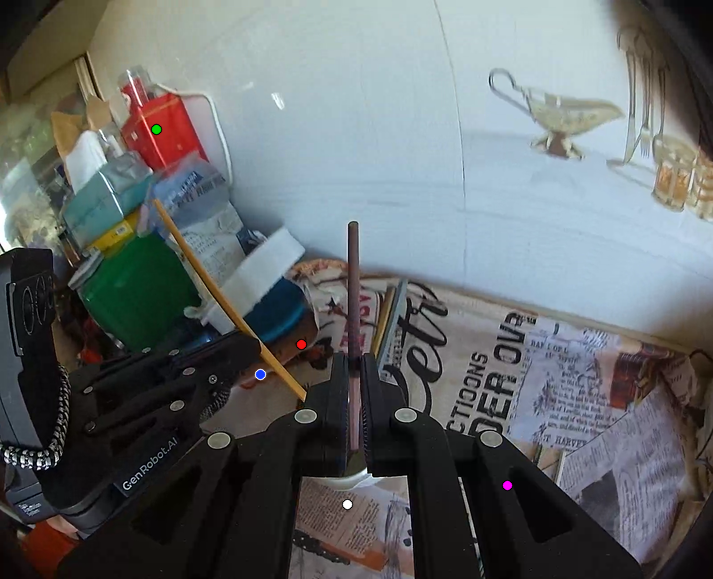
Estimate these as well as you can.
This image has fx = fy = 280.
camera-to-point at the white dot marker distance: 24.6 centimeters
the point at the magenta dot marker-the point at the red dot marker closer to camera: the point at the magenta dot marker
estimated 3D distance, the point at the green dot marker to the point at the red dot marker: 42.6 centimeters
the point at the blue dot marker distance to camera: 37.1 centimeters
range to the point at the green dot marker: 30.3 centimeters
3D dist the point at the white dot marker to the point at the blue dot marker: 21.7 centimeters
